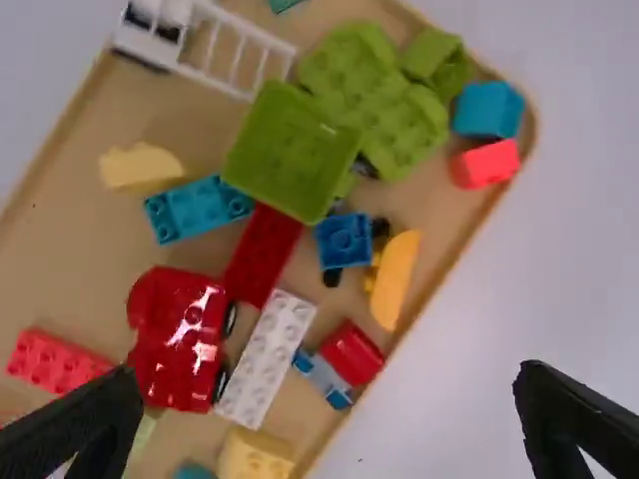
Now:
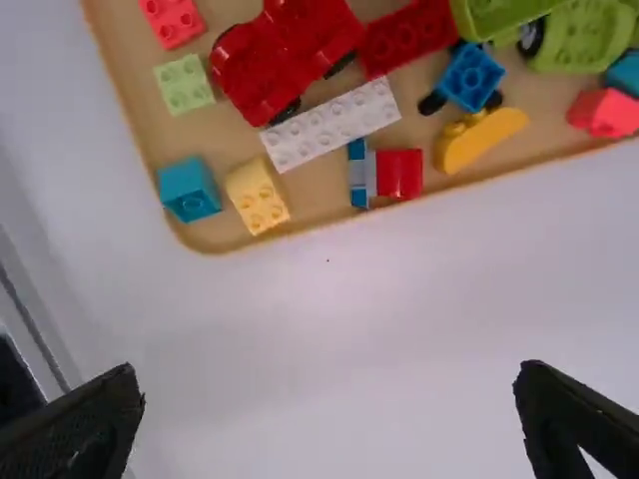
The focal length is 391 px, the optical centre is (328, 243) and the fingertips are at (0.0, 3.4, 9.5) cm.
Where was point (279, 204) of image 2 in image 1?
[274, 460]
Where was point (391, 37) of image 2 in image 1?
[251, 264]
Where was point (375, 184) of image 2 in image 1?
[341, 378]
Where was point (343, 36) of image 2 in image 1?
[211, 299]
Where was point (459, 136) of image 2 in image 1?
[372, 292]
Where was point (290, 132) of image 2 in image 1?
[237, 393]
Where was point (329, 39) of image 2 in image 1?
[203, 311]
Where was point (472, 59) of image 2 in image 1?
[330, 225]
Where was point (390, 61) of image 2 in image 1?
[268, 278]
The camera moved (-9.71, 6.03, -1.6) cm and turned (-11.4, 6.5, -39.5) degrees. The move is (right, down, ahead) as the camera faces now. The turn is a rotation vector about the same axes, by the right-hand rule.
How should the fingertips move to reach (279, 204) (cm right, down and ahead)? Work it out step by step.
Same point in image 1: (274, 460)
Lens distortion: small
Without the rotation = (274, 460) rotated by (11.4, -6.5, 39.5) degrees = (139, 286)
Shift in x = 139 - 279 = -140 px
Pixels from centre = 139 - 328 = -189 px
Depth = (focal length * move right - pixels from centre * move ahead) / shift = (391 * (-9.71) - (-189) * (-1.6)) / (-140) = (-3796.61 - 302.4) / (-140) = -4099.01 / (-140) = 29.3 cm
Right of the camera = (x - centre x) * depth / focal length = (279 - 328) * 29.3 / 391 = -3.7 cm
Down from the camera = (y - centre y) * depth / focal length = (204 - 243) * 29.3 / 391 = -2.9 cm
From the fingertips = (right, down, depth) - fingertips = (-3.7, -2.9, 29.3) - (0.0, 3.4, 9.5) = (-3.7, -6.3, 19.8) cm
Between the fingers? no
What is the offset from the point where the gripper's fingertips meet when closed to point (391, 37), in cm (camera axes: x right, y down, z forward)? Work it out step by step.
Same point in image 1: (251, 264)
Lens distortion: small
Without the rotation = (251, 264) rotated by (11.4, -6.5, 39.5) degrees = (236, 119)
Shift in x = 236 - 391 = -155 px
Pixels from centre = 236 - 328 = -92 px
Depth = (focal length * move right - pixels from centre * move ahead) / shift = (391 * (-9.71) - (-92) * (-1.6)) / (-155) = (-3796.61 - 147.2) / (-155) = -3943.81 / (-155) = 25.4 cm
Right of the camera ~ 4.2 cm
Down from the camera ~ -13.5 cm
From the fingertips = (right, down, depth) - fingertips = (4.2, -13.5, 25.4) - (0.0, 3.4, 9.5) = (4.2, -16.9, 15.9) cm
Between the fingers? no
